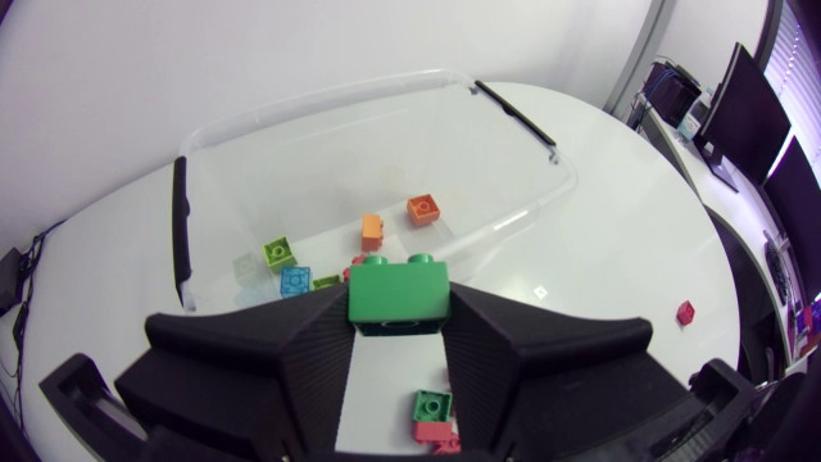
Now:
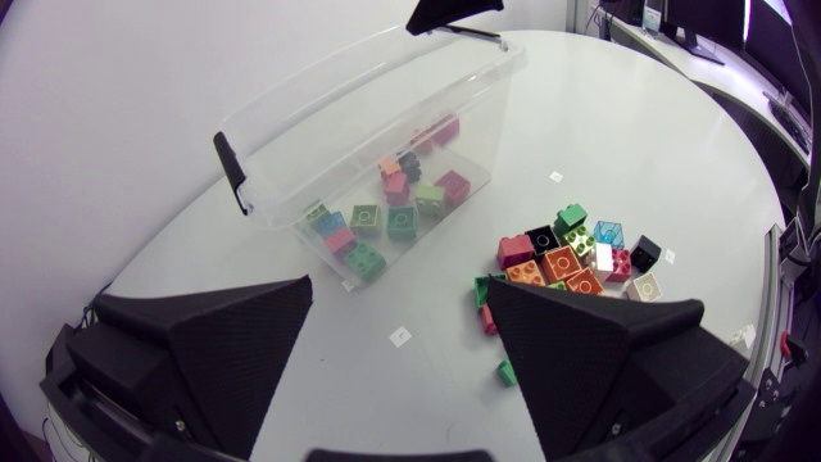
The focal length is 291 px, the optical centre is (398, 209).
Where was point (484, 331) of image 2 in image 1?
[413, 439]
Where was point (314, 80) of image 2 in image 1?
[317, 109]
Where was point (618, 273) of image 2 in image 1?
hidden
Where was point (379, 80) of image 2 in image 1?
[394, 126]
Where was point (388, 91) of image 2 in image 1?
[399, 141]
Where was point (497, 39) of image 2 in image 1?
[551, 147]
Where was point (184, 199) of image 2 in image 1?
[152, 162]
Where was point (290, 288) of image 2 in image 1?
on the gripper
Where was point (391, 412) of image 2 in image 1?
out of view
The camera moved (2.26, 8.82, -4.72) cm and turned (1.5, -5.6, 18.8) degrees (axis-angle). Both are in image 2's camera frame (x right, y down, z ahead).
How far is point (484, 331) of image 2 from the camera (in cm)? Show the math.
Same point in image 1: (413, 439)
Lens distortion: too large to triangulate
Estimated depth ≈ 24.9 cm
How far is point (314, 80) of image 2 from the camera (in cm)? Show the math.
Same point in image 1: (317, 109)
Lens distortion: too large to triangulate
Estimated depth ≈ 29.8 cm
